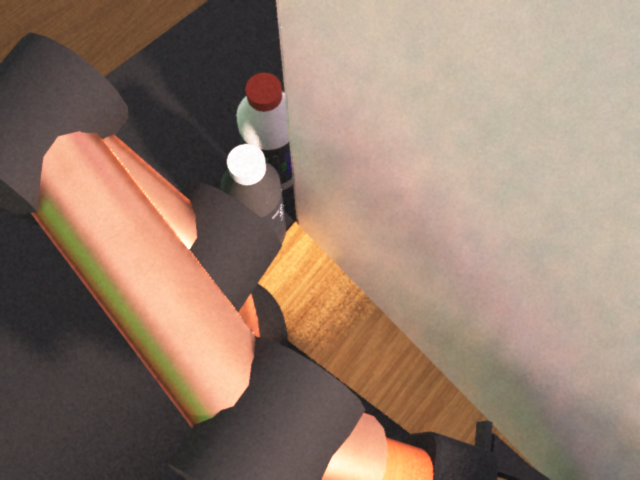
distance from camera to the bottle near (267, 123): 84.2 cm
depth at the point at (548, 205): 50.3 cm
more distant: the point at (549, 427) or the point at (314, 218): The point at (314, 218)
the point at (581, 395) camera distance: 64.6 cm
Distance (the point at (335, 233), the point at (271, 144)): 9.6 cm
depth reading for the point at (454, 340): 78.7 cm
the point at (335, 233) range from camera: 85.4 cm
